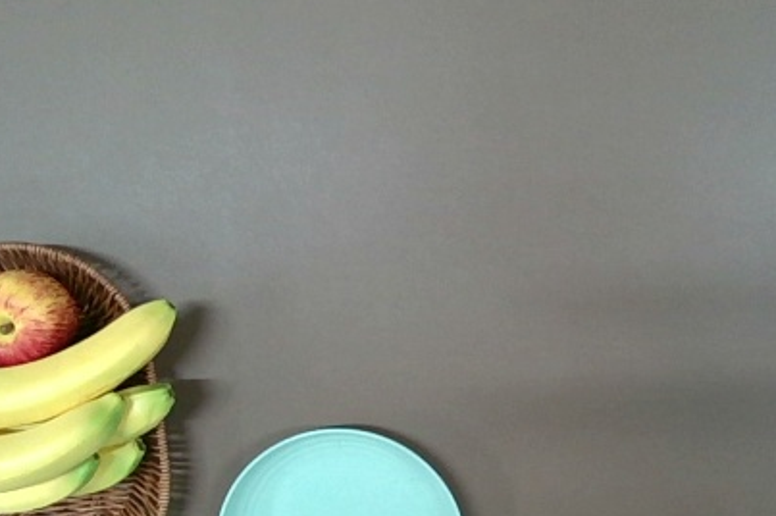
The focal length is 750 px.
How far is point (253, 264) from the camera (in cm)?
58.7
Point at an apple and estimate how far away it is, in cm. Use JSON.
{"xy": [20, 316], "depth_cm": 52.1}
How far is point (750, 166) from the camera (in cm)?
57.1
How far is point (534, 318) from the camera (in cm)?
58.8
